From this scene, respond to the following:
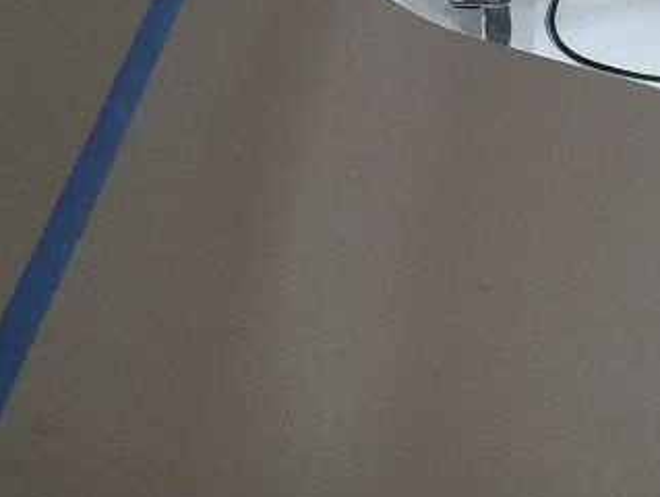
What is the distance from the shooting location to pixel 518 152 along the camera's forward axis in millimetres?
333

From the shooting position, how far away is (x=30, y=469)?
0.767ft

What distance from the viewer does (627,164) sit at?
0.338 metres

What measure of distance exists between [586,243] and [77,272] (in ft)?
0.516

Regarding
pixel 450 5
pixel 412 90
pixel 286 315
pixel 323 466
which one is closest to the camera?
pixel 323 466

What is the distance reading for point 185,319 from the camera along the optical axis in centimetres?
26.8

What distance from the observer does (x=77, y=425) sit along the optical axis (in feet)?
0.797

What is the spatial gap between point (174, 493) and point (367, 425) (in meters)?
0.053

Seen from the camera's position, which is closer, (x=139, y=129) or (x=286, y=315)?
(x=286, y=315)

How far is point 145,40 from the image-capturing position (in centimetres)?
33.6

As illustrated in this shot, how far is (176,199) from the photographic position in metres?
0.295

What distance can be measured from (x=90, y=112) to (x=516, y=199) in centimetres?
13.7

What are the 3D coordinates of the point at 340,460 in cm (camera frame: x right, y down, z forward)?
(0.2, 5.5, 24.7)

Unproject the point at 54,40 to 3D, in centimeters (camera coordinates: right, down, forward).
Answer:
(-8.7, -6.6, 32.8)

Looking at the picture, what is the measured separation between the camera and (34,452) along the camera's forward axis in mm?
237

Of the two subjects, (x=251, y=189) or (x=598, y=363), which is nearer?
(x=598, y=363)

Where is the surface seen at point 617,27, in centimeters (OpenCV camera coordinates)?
(17.0, -13.0, 57.2)

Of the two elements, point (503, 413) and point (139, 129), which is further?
point (139, 129)

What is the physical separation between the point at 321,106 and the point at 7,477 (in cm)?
15.9

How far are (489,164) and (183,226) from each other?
10.6cm

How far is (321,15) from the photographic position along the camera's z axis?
35.9 centimetres

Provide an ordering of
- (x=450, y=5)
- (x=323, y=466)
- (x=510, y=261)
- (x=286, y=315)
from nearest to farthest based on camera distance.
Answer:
(x=323, y=466), (x=286, y=315), (x=510, y=261), (x=450, y=5)

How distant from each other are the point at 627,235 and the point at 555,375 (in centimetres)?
6.8
